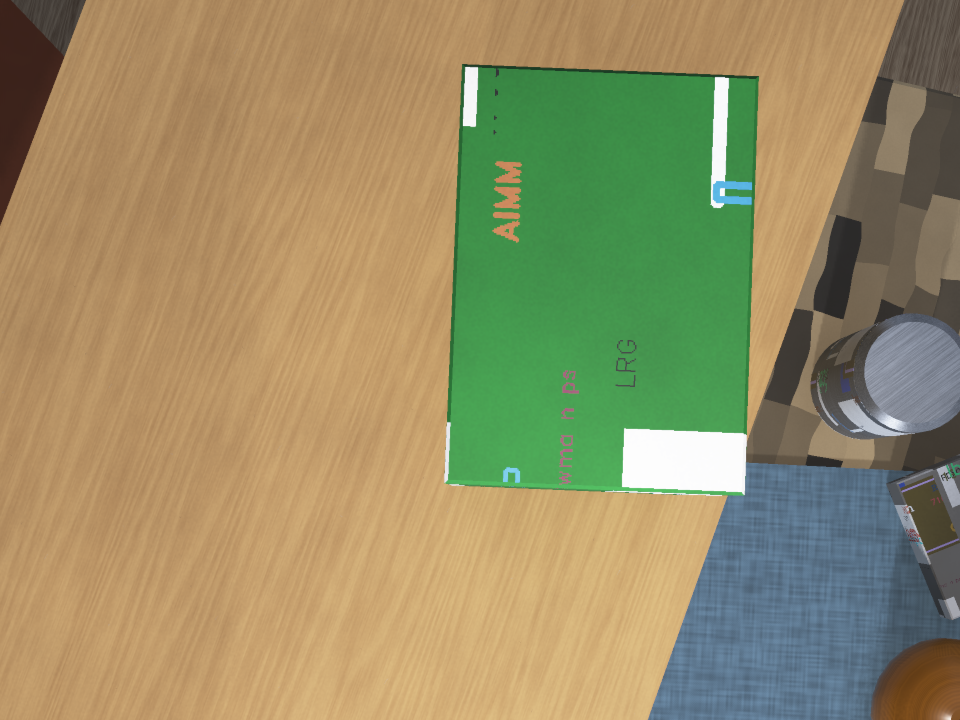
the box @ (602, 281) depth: 471 mm
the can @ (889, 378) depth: 959 mm
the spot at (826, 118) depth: 640 mm
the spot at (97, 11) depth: 641 mm
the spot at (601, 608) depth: 631 mm
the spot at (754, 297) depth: 636 mm
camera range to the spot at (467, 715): 629 mm
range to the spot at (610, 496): 633 mm
